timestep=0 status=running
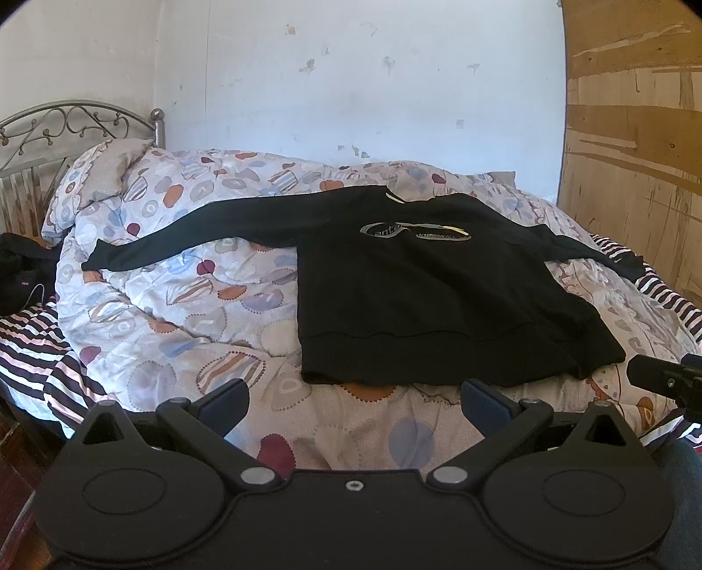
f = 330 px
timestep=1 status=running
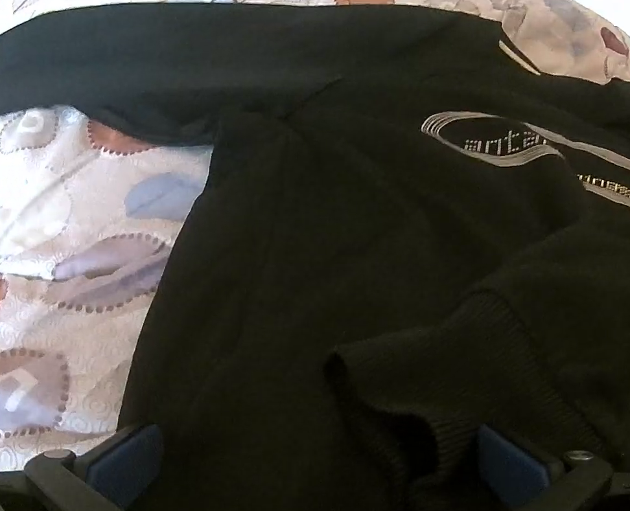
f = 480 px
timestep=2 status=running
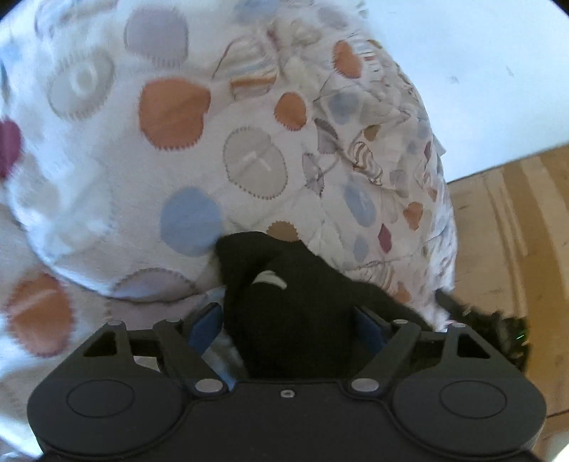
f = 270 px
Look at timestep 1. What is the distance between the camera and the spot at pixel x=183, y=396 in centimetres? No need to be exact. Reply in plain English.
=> The photo places the spot at pixel x=183, y=396 at a depth of 14 cm.
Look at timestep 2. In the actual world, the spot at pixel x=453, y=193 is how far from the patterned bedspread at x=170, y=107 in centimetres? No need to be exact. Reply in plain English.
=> The Euclidean distance from the spot at pixel x=453, y=193 to the patterned bedspread at x=170, y=107 measures 163 cm.
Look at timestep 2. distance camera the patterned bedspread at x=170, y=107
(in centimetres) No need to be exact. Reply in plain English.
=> The camera's distance to the patterned bedspread at x=170, y=107 comes out to 15 cm.
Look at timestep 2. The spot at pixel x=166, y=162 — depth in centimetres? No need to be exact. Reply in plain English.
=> Measured from the camera, the spot at pixel x=166, y=162 is 16 cm away.
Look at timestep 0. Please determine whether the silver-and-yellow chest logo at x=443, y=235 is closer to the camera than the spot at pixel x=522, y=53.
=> Yes.
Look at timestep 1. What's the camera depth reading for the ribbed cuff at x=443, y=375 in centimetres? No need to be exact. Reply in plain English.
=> In camera coordinates, the ribbed cuff at x=443, y=375 has a depth of 15 cm.
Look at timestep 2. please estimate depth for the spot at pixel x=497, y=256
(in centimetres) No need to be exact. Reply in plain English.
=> The spot at pixel x=497, y=256 has a depth from the camera of 98 cm.
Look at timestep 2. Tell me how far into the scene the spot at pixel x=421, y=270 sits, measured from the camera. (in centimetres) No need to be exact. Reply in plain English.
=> In camera coordinates, the spot at pixel x=421, y=270 has a depth of 51 cm.
